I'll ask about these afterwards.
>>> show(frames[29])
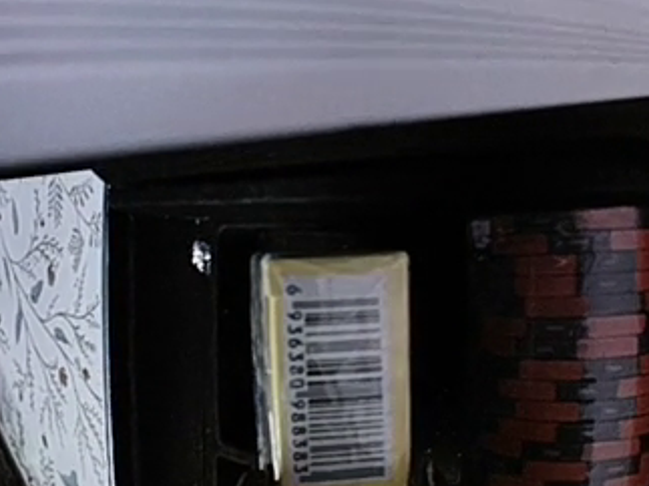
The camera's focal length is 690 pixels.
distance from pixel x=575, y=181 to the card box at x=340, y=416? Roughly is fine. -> 55mm.
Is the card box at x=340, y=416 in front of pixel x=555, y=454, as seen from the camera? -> Yes.
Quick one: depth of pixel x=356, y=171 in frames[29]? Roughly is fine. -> 139mm.
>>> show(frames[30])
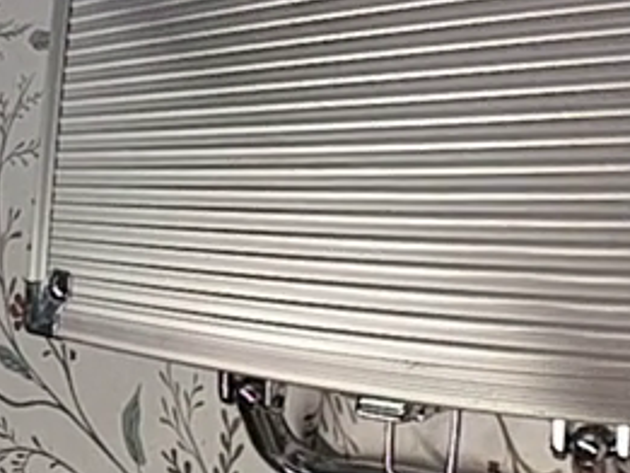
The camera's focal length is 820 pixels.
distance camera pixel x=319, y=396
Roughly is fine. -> 240mm.
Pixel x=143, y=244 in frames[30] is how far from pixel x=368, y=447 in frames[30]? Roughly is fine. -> 88mm.
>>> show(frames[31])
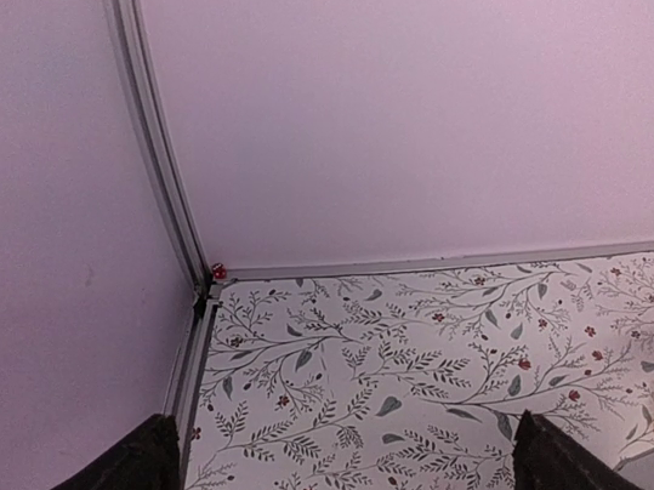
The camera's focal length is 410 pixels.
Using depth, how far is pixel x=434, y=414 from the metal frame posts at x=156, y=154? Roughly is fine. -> 447mm.
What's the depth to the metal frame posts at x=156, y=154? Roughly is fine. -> 481mm.
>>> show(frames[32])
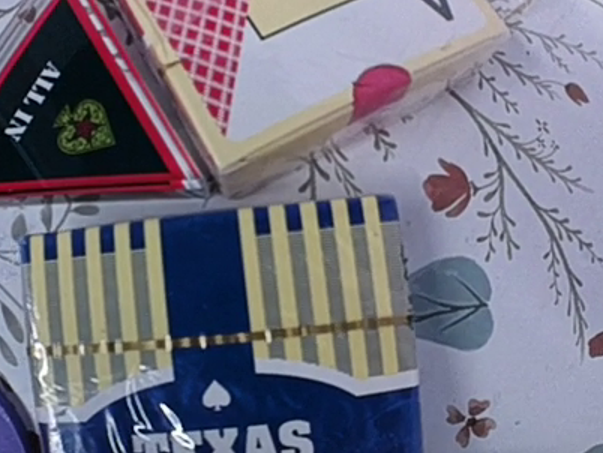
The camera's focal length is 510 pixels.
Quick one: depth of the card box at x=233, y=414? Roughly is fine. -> 75mm.
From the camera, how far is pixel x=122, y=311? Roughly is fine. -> 77mm.
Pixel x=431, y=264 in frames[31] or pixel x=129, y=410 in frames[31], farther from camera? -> Pixel x=431, y=264 in frames[31].
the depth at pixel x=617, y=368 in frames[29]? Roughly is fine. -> 102mm.
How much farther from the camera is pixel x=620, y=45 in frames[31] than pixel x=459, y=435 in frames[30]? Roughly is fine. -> 172mm.
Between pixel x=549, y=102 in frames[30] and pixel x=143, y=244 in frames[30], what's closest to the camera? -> Pixel x=549, y=102 in frames[30].
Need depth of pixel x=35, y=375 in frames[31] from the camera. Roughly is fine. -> 265mm.
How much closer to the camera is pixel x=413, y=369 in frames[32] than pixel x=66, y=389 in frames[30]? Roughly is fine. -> 223mm.
